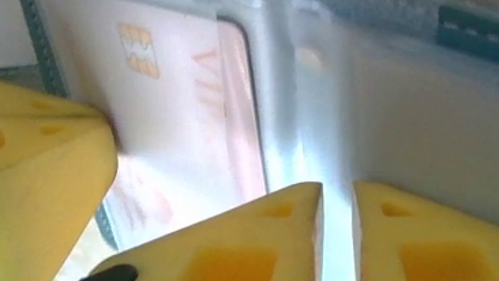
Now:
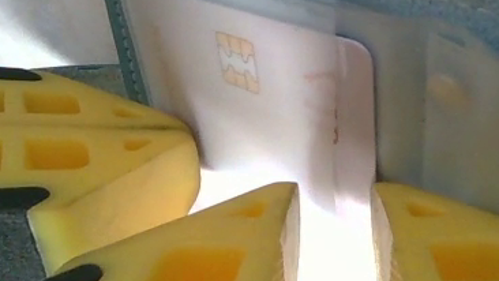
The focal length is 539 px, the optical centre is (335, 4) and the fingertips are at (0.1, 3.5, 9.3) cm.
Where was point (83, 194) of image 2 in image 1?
out of view
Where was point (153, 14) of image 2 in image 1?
[64, 12]
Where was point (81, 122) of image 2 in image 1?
out of view
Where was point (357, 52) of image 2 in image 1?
[236, 33]
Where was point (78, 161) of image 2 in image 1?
out of view
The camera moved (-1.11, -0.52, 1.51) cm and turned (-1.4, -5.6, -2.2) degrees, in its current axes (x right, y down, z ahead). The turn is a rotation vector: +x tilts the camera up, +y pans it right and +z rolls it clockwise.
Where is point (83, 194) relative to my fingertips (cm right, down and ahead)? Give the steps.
Same point in image 1: out of view, so can't triangulate
Depth by eye ≈ 8.3 cm
Right of the camera = (x - centre x) * depth / focal length = (83 - 335) * 8.3 / 539 = -3.9 cm
Down from the camera = (y - centre y) * depth / focal length = (194 - 4) * 8.3 / 539 = 2.9 cm
Offset = (right, down, depth) - fingertips = (-3.9, 2.9, 8.3) - (0.1, 3.5, 9.3) = (-4.0, -0.6, -1.0) cm
Between the fingers? maybe
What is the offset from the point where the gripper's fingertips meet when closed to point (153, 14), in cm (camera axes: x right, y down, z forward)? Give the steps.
Same point in image 1: (64, 12)
Lens distortion: small
With the camera's turn undone = (64, 12) rotated by (1.4, 5.6, 2.2) degrees = (127, -10)
Shift in x = 127 - 153 = -26 px
Pixels from centre = 127 - 335 = -208 px
Depth = (focal length * move right - pixels from centre * move ahead) / shift = (539 * (-1.11) - (-208) * 1.51) / (-26) = (-598.29 - (-314.08)) / (-26) = -284.21 / (-26) = 10.9 cm
Right of the camera = (x - centre x) * depth / focal length = (153 - 335) * 10.9 / 539 = -3.7 cm
Down from the camera = (y - centre y) * depth / focal length = (14 - 4) * 10.9 / 539 = 0.2 cm
Offset = (right, down, depth) - fingertips = (-3.7, 0.2, 10.9) - (0.1, 3.5, 9.3) = (-3.8, -3.3, 1.6) cm
Between the fingers? no
